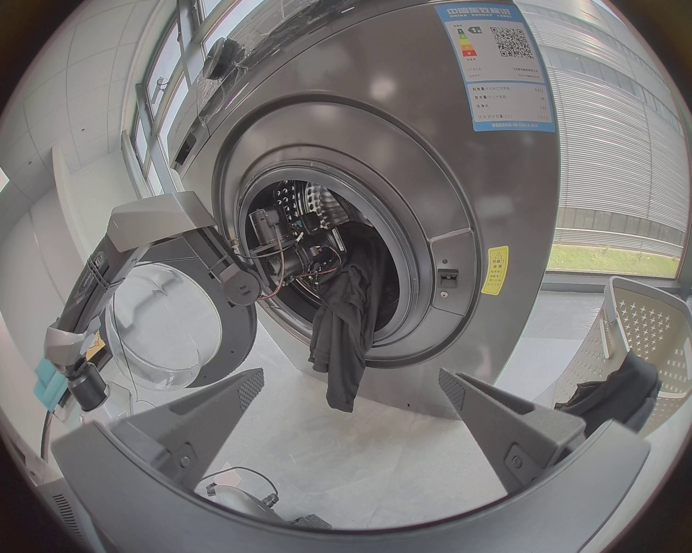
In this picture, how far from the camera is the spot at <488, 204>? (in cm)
around 12.4 cm
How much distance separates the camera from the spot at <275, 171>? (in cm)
around 20.1 cm
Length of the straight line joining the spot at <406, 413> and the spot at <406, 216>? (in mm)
around 539 mm
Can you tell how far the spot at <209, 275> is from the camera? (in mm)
around 330 mm
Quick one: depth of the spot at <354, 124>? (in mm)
around 135 mm
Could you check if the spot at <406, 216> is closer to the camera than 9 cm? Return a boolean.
false
